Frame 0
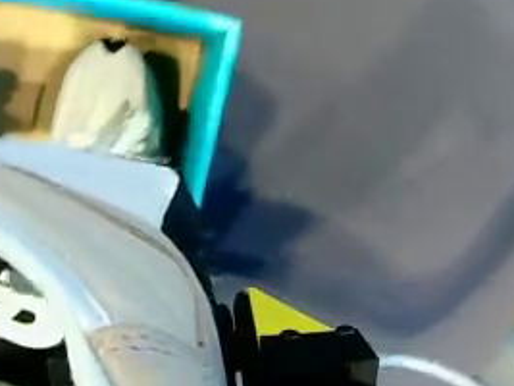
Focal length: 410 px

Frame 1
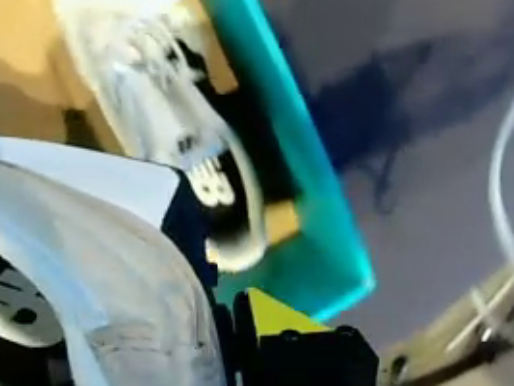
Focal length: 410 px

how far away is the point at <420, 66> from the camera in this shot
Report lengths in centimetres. 41.4
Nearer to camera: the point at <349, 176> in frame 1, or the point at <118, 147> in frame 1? point at <118, 147> in frame 1
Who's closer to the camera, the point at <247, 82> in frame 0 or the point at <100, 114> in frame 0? point at <100, 114> in frame 0
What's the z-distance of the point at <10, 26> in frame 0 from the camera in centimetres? 32.2
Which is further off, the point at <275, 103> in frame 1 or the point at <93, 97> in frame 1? point at <93, 97> in frame 1
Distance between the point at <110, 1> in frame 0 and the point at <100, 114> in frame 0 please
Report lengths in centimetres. 10.7
